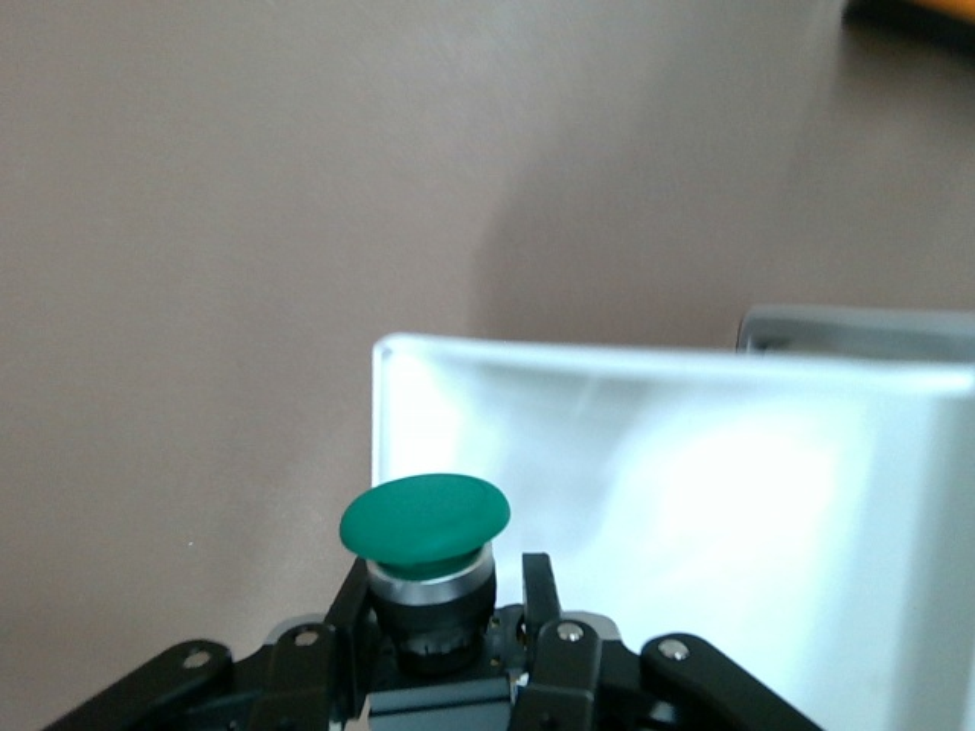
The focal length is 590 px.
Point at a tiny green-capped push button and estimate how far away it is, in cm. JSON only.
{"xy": [421, 524], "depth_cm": 12.6}
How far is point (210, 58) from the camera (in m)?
0.26
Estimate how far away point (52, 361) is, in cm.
28.4
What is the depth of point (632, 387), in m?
0.26
